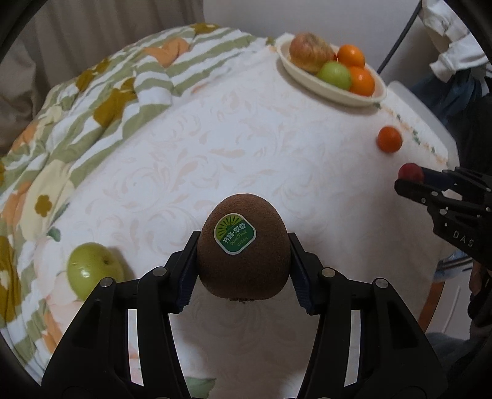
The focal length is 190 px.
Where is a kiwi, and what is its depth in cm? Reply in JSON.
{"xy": [243, 249], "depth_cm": 8.2}
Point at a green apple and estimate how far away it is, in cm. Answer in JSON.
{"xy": [92, 270], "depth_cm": 9.4}
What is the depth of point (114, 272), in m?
0.111
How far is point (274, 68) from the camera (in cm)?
26.6
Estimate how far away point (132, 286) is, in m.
0.066
